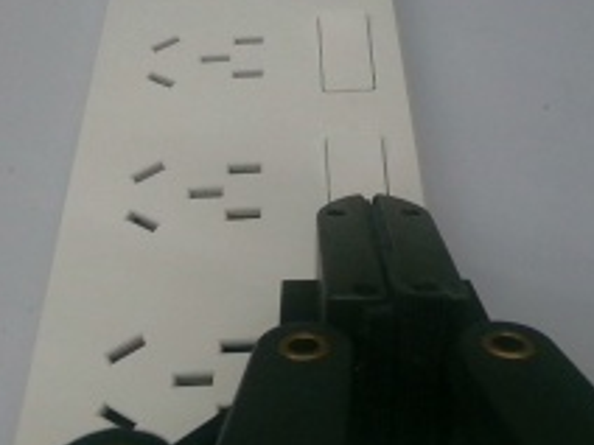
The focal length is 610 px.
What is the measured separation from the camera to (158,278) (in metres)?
0.131

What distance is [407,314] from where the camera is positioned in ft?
0.250

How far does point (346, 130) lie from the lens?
0.489ft

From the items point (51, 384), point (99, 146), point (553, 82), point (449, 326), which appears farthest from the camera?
point (553, 82)

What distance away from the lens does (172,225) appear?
0.138 m

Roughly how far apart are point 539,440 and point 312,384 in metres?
0.023

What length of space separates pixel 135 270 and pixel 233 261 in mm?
21

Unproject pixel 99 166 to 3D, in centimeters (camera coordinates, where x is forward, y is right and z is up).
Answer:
(14.7, -4.8, 1.4)

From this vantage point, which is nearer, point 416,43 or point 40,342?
point 40,342

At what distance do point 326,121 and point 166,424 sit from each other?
0.079 m

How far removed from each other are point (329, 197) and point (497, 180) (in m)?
0.056

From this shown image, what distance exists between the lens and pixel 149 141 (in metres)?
0.150

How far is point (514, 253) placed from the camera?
157 millimetres

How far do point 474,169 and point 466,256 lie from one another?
0.091 ft

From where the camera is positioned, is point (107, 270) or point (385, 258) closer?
point (385, 258)

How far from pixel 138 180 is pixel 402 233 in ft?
0.248

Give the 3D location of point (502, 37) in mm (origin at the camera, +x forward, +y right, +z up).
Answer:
(196, 67, 60)

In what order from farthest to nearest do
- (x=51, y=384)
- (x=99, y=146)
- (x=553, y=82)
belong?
(x=553, y=82) → (x=99, y=146) → (x=51, y=384)

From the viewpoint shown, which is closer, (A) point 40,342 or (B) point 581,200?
(A) point 40,342

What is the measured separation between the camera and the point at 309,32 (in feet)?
0.546

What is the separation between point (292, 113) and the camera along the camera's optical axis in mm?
152

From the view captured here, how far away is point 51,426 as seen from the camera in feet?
0.383

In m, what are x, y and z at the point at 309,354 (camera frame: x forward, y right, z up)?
(0.073, 0.002, -0.016)
